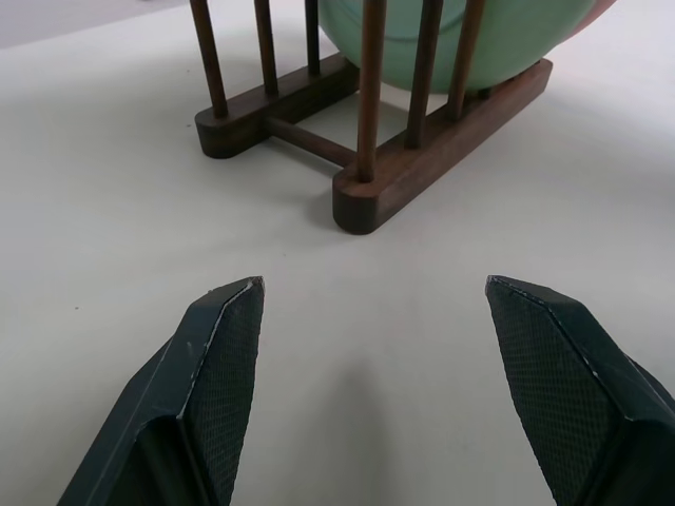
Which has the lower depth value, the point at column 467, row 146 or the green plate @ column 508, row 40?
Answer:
green plate @ column 508, row 40
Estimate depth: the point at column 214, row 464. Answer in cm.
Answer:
6.6
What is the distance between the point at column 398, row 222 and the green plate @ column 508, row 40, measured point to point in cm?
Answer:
10.4
